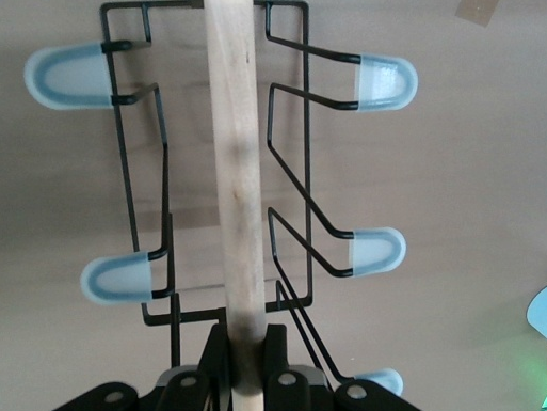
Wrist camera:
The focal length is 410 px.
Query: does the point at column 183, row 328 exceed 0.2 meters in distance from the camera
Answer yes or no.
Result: yes
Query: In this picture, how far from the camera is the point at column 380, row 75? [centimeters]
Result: 14.8
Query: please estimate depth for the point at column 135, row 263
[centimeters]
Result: 15.3
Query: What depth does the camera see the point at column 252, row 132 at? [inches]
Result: 4.7
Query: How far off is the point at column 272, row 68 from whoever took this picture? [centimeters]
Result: 29.2
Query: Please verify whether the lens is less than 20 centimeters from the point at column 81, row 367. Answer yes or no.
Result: no
